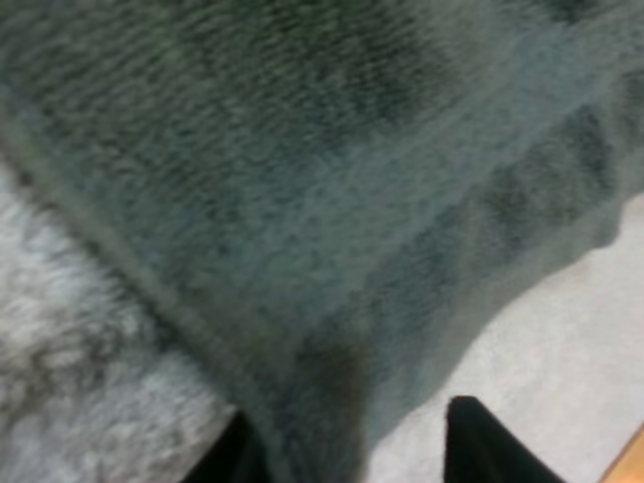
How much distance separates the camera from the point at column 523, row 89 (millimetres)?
That's 127 millimetres.
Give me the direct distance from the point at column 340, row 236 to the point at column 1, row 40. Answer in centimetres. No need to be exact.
Best guess: 6 centimetres.
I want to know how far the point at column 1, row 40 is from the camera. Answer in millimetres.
69 millimetres from the camera.
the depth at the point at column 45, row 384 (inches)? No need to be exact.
Around 4 inches.
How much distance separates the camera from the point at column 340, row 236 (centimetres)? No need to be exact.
The depth is 10 centimetres.
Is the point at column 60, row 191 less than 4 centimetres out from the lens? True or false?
false
